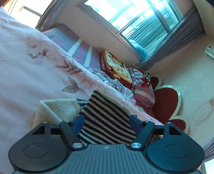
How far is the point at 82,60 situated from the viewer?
953mm

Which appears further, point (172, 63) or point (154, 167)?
point (172, 63)

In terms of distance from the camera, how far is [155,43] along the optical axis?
8.206 ft

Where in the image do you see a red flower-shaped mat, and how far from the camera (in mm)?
[165, 101], 1509 mm

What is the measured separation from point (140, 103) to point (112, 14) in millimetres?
1591

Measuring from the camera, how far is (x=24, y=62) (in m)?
0.122

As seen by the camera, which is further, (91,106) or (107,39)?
(107,39)

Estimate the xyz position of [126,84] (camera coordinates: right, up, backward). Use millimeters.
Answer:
(264, 108, -1307)

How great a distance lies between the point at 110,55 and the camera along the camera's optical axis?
4.741 feet

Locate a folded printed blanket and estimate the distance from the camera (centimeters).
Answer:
(116,66), 119.8 centimeters

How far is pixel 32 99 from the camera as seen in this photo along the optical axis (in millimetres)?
107

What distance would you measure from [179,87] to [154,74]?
693mm

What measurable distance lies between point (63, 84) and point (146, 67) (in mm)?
1966

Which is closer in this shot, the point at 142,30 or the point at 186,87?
the point at 186,87

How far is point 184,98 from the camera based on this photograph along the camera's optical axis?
130.4 cm

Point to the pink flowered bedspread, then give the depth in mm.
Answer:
(33,66), 134 mm

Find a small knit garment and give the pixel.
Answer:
(107, 114)

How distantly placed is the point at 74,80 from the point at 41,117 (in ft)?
0.373

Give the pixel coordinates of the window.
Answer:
(140, 24)

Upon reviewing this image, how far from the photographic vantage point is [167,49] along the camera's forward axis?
1.576 m

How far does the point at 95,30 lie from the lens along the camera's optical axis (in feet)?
4.502

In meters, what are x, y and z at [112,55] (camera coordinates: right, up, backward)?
(0.101, 0.618, -1.567)
